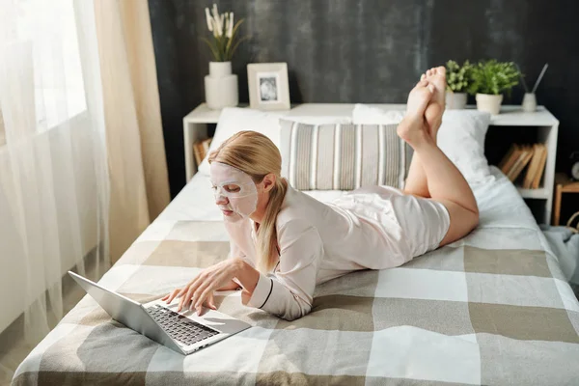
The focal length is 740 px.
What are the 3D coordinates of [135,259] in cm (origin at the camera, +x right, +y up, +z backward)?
(-50, -21, -238)

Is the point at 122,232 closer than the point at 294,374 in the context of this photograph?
No

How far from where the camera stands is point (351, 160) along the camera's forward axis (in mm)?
3018

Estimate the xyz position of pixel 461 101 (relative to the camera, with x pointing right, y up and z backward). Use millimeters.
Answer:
(796, 422, -3422)

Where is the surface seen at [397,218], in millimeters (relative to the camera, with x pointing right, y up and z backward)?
(354, -84, -2438)

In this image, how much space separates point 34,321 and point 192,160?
1.26m

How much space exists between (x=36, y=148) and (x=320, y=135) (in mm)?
1134

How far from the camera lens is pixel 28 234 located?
2566 mm

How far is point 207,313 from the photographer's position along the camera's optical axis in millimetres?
1979

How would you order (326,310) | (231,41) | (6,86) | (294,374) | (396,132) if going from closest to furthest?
(294,374), (326,310), (6,86), (396,132), (231,41)

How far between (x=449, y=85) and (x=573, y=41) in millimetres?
653

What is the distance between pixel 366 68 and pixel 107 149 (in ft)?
4.43

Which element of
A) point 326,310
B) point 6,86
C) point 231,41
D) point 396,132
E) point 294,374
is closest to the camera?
point 294,374

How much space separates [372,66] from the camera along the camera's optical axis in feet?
12.2

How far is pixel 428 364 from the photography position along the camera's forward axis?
172cm

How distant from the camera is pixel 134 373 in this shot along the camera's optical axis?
173 centimetres

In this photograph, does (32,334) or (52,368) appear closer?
(52,368)

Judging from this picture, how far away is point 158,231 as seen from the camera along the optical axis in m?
2.64

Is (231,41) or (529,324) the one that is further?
(231,41)

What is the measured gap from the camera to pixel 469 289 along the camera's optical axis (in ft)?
6.97

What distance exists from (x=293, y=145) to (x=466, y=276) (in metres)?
1.09

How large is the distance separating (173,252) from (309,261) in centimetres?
62

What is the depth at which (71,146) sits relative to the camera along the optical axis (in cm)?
291
